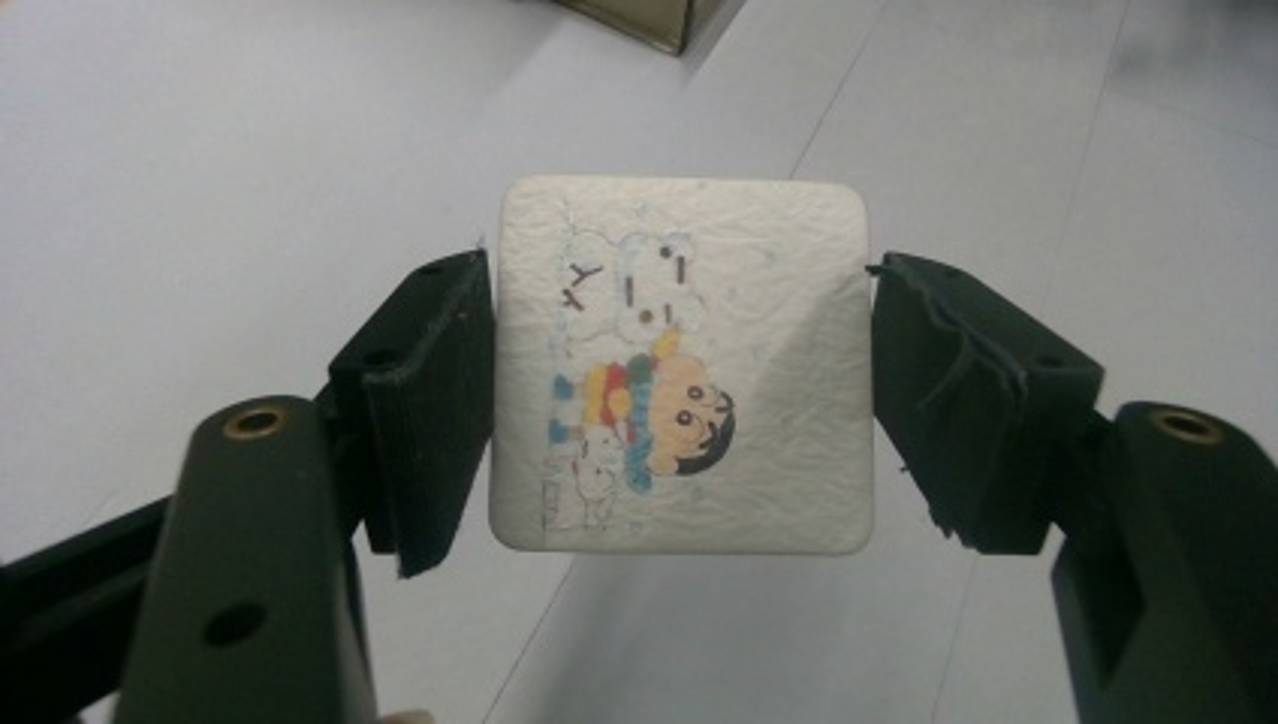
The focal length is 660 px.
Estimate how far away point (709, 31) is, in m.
0.265
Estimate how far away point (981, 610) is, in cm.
16.4
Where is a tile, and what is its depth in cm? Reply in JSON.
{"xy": [1195, 52], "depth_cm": 27.6}
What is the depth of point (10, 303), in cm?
19.5
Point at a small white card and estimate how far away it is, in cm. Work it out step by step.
Location: (685, 432)
Edge pixels: (681, 551), (686, 180)
Apparent size = sqrt((686 - 681)^2 + (551 - 180)^2) = 371 px
Actual size: about 5.3 cm
Distance = focal length * actual size / apparent size = 660 * 5.3 / 371 = 9.4 cm
